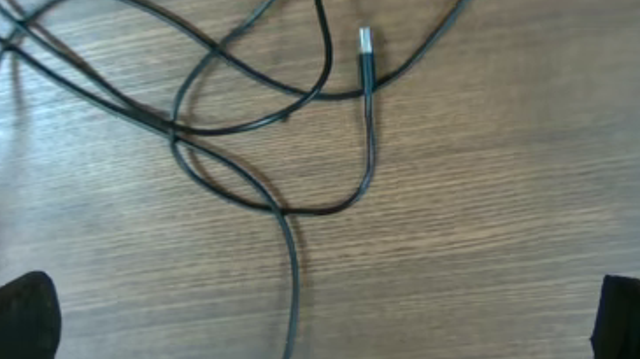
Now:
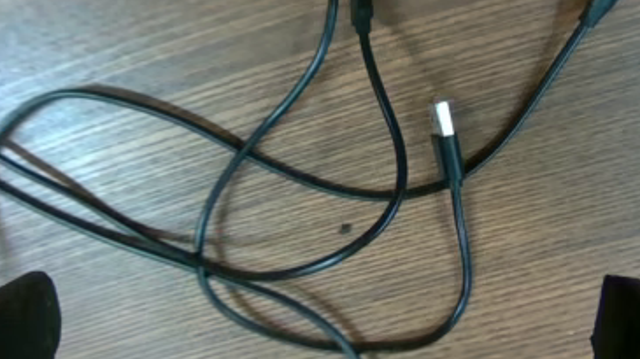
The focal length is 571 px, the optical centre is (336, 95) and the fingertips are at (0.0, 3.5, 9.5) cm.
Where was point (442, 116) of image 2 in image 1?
[363, 38]
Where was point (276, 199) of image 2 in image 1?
[235, 91]
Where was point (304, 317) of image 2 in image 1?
[246, 184]
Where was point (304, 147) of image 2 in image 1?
[261, 54]
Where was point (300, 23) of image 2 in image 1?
out of view
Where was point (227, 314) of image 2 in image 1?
[187, 175]
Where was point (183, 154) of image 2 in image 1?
[169, 49]
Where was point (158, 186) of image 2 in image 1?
[147, 71]
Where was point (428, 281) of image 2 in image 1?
[341, 165]
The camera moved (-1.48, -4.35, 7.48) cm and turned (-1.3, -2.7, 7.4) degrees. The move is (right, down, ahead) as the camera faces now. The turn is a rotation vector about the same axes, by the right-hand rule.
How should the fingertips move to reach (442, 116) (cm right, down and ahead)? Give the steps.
Same point in image 1: (363, 38)
Lens distortion: small
Corrected for the turn = (363, 38) rotated by (1.3, 2.7, -7.4) degrees = (382, 20)
Shift in y = 20 - 116 = -96 px
Pixels from centre = 20 - 95 = -75 px
Depth = (focal length * move down - pixels from centre * move ahead) / shift = (571 * (-4.35) - (-75) * 7.48) / (-96) = (-2483.85 - (-561)) / (-96) = -1922.85 / (-96) = 20.0 cm
Right of the camera = (x - centre x) * depth / focal length = (442 - 336) * 20.0 / 571 = 3.7 cm
Down from the camera = (y - centre y) * depth / focal length = (116 - 95) * 20.0 / 571 = 0.7 cm
From the fingertips = (right, down, depth) - fingertips = (3.7, 0.7, 20.0) - (0.0, 3.5, 9.5) = (3.7, -2.8, 10.5) cm
Is that point where the fingertips would close? no
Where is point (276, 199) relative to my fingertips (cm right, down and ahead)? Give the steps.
Same point in image 1: (235, 91)
Lens distortion: small
Corrected for the turn = (235, 91) rotated by (1.3, 2.7, -7.4) degrees = (262, 89)
Shift in y = 89 - 199 = -110 px
Pixels from centre = 89 - 95 = -6 px
Depth = (focal length * move down - pixels from centre * move ahead) / shift = (571 * (-4.35) - (-6) * 7.48) / (-110) = (-2483.85 - (-44.88)) / (-110) = -2438.97 / (-110) = 22.2 cm
Right of the camera = (x - centre x) * depth / focal length = (276 - 336) * 22.2 / 571 = -2.3 cm
Down from the camera = (y - centre y) * depth / focal length = (199 - 95) * 22.2 / 571 = 4.0 cm
From the fingertips = (right, down, depth) - fingertips = (-2.3, 4.0, 22.2) - (0.0, 3.5, 9.5) = (-2.3, 0.5, 12.7) cm
Is that point where the fingertips would close? no
